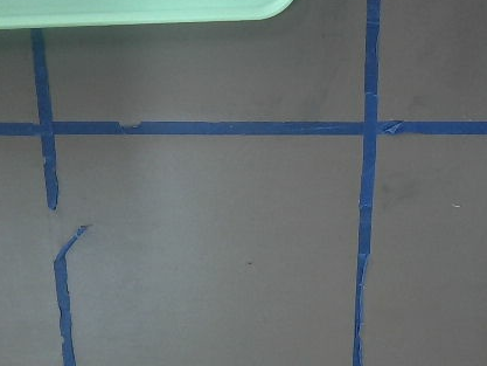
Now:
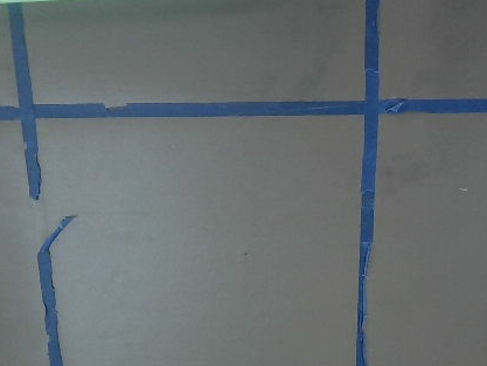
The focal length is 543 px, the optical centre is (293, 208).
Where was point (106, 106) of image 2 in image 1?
[121, 124]
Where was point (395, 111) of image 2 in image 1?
[392, 132]
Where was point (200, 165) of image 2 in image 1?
[208, 180]
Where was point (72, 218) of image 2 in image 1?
[87, 227]
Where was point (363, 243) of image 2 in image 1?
[361, 255]
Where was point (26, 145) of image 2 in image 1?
[45, 159]
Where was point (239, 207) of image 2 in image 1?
[245, 220]
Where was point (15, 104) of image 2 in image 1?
[36, 121]
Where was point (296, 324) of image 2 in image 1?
[296, 330]
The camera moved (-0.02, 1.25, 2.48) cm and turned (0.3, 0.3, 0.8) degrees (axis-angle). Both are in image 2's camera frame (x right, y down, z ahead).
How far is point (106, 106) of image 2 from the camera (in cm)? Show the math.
In image 1: (121, 124)
Lens distortion: small
With the camera's turn undone = (121, 124) rotated by (-0.3, -0.3, -0.8) degrees = (117, 129)
Parallax in y = 129 - 106 = 23 px
Pixels from centre = 129 - 208 = -79 px
Depth = (focal length × move down - pixels from centre × move ahead) / parallax = (543 × 1.25 - (-79) × 2.48) / 23 = (678.75 - (-195.92)) / 23 = 874.67 / 23 = 38.0 cm
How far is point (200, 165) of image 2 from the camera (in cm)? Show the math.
In image 1: (208, 180)
Lens distortion: small
With the camera's turn undone = (208, 180) rotated by (-0.3, -0.3, -0.8) degrees = (205, 184)
Parallax in y = 184 - 165 = 19 px
Pixels from centre = 184 - 208 = -24 px
Depth = (focal length × move down - pixels from centre × move ahead) / parallax = (543 × 1.25 - (-24) × 2.48) / 19 = (678.75 - (-59.52)) / 19 = 738.27 / 19 = 38.9 cm
